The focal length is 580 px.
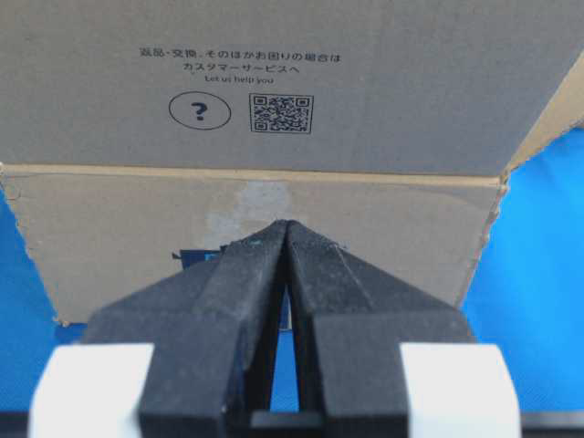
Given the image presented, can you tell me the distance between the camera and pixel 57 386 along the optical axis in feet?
0.219

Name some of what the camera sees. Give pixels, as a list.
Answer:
- QR code (280,113)

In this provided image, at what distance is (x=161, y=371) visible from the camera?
6.8 cm

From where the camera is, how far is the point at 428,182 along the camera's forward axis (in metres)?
0.211

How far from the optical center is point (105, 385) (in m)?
0.066

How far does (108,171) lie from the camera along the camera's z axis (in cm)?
20.9
